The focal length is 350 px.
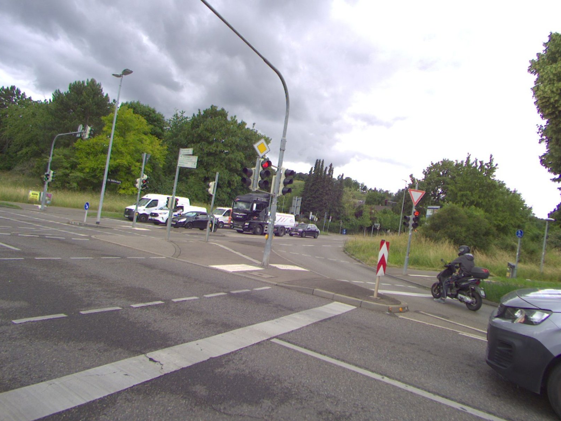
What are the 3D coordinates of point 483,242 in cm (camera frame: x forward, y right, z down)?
(2355, 1435, 220)

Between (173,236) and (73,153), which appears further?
(73,153)

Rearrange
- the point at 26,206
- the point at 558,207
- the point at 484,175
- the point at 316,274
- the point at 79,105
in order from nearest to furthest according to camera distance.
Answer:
the point at 316,274, the point at 26,206, the point at 484,175, the point at 558,207, the point at 79,105

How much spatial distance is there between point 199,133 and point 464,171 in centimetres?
3867

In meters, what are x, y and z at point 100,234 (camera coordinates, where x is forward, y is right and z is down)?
(14.90, -7.45, 0.97)

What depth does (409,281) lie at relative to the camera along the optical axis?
14.4 m

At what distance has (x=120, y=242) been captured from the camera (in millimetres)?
12478

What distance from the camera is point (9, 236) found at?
10.8 meters

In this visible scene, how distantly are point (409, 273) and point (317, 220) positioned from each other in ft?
177

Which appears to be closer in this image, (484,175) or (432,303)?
(432,303)

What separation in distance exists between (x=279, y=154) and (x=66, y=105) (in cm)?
4747

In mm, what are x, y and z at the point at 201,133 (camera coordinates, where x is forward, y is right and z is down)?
(55577, -12237, -11595)

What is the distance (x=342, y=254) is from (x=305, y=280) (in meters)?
13.5

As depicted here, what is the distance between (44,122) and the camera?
47235 mm

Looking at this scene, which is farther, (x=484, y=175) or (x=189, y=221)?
(x=484, y=175)

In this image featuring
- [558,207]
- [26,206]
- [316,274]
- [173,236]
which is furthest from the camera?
[558,207]

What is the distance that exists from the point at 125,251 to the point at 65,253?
185 cm

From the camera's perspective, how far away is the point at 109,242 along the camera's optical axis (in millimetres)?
12485

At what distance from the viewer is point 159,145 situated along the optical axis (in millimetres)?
51228

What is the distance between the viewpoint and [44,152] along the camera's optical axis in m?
49.0

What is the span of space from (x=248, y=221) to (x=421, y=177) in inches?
952

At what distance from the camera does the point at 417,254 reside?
21.0m

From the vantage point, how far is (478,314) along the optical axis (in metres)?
8.32
